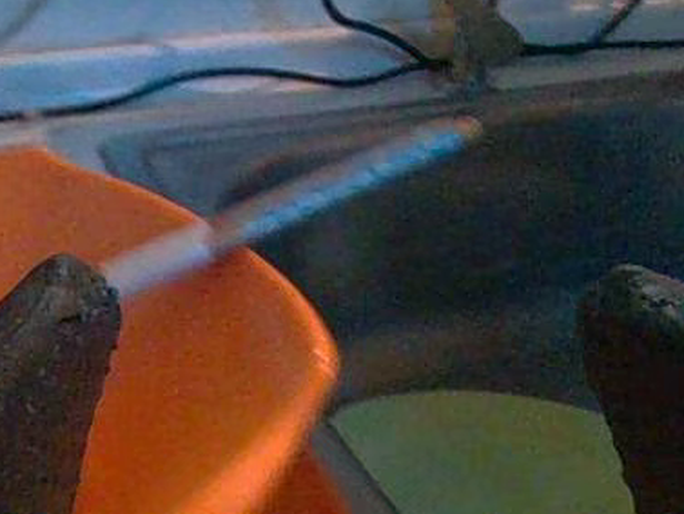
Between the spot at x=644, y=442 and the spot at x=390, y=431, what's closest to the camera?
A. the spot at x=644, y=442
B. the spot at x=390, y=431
A. the spot at x=644, y=442
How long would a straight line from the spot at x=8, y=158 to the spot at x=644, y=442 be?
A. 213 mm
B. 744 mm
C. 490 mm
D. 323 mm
A. 213 mm
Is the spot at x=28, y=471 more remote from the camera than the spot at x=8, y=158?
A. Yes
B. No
B. No
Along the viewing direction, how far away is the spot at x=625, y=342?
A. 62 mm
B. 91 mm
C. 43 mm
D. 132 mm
B. 91 mm
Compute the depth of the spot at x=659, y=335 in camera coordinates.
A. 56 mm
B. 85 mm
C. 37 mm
B. 85 mm
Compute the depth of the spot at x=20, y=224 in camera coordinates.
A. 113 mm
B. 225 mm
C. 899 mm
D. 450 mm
B. 225 mm
